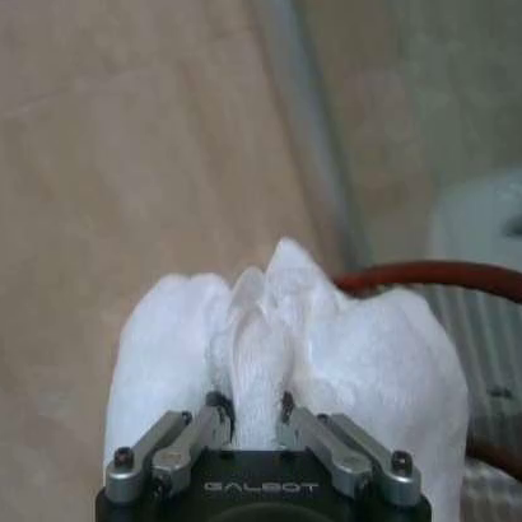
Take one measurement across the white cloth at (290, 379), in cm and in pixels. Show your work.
Actual size ≈ 19.7 cm
Opposite edges: (125, 328), (465, 435)
Size in pixels = √((465 - 125)² + (435 - 328)²) = 356 px
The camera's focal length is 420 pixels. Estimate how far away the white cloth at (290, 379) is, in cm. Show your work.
Depth = focal length · actual size / size in pixels = 420 · 19.7 / 356 = 23.2 cm
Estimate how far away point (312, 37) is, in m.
0.434
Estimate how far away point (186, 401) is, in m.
0.207
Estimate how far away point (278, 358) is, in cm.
21.0
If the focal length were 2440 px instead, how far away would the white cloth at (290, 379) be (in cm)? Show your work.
Depth = focal length · actual size / size in pixels = 2440 · 19.7 / 356 = 135.0 cm
